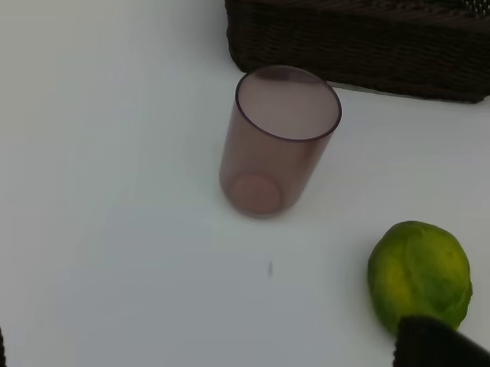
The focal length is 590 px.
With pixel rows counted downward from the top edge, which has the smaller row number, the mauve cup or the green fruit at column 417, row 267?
the mauve cup
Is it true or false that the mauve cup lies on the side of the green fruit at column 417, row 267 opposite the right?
true
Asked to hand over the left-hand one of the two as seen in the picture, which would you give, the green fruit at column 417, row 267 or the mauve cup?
the mauve cup
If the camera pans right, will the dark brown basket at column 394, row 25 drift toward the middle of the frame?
yes
